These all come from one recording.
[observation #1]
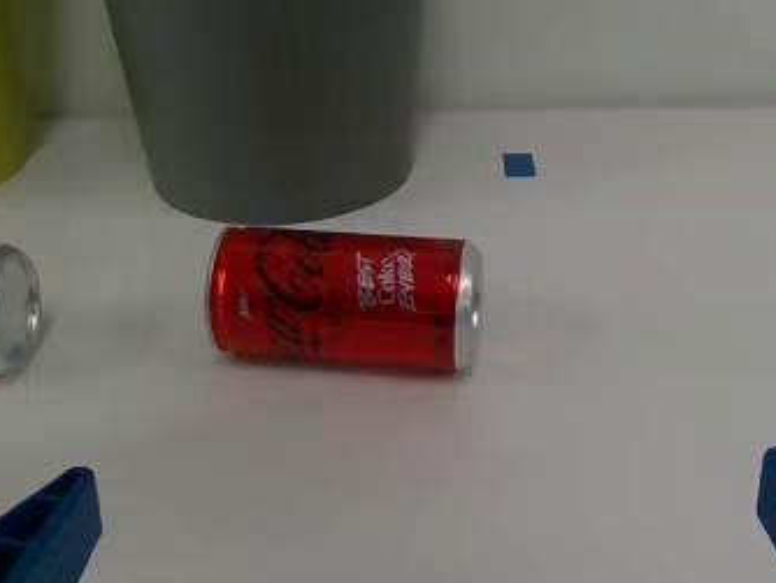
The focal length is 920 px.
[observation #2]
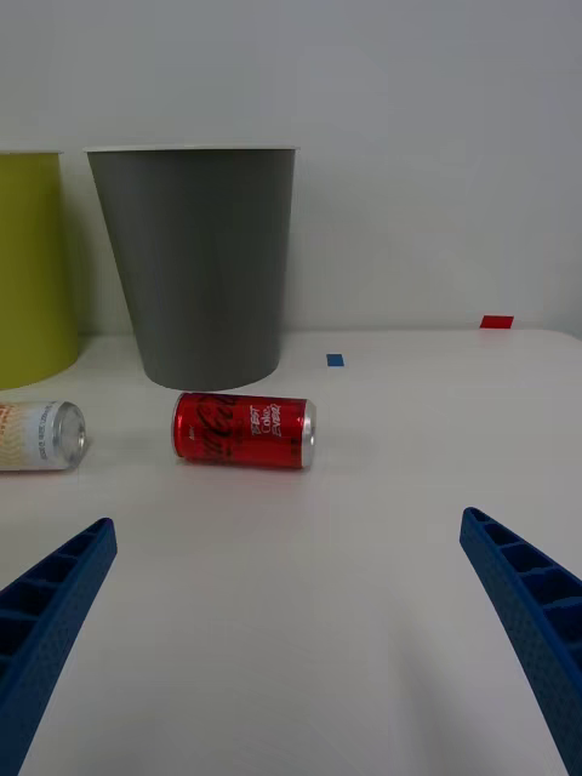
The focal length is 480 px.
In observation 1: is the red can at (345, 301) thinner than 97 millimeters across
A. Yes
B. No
A
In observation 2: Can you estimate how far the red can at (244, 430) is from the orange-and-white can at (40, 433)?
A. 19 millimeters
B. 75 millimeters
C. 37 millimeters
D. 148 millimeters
D
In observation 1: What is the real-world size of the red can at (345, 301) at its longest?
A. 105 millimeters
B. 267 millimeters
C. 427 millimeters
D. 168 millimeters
A
